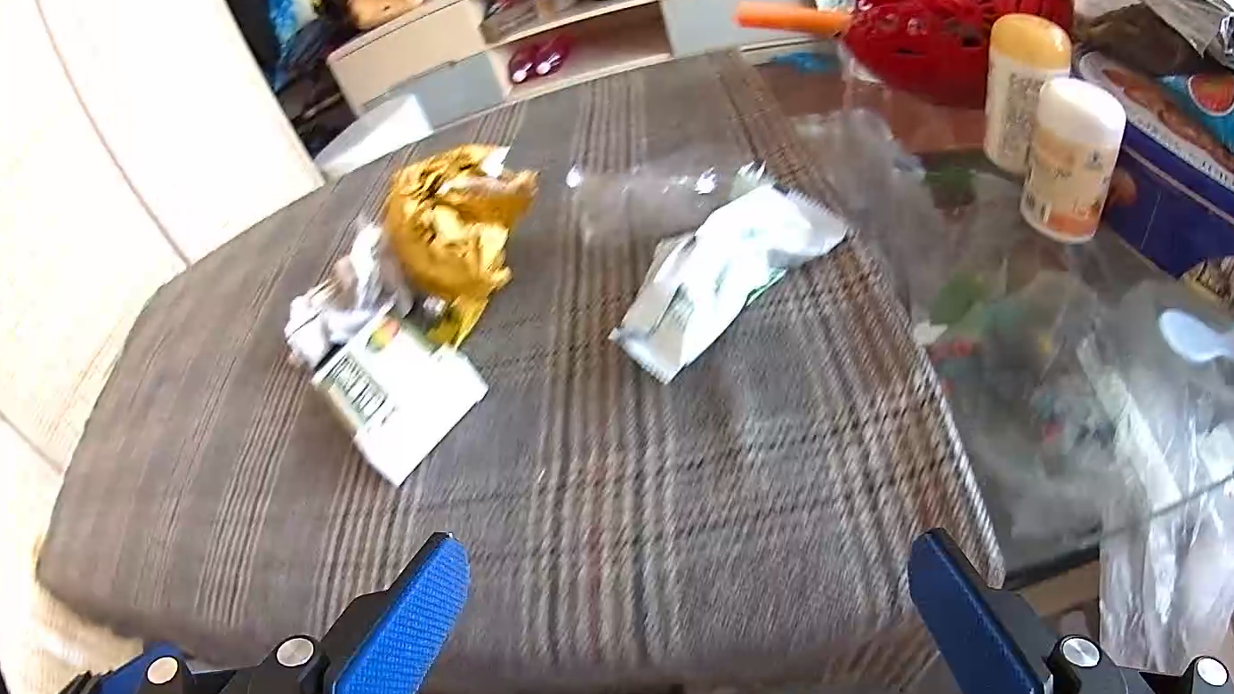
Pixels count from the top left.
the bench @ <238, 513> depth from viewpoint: 25.0 centimeters
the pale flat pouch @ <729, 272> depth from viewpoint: 24.4 centimeters
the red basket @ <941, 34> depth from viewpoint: 27.4 centimeters
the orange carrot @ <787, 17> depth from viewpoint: 34.9 centimeters
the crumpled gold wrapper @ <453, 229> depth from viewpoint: 25.6 centimeters
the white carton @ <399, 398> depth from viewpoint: 23.7 centimeters
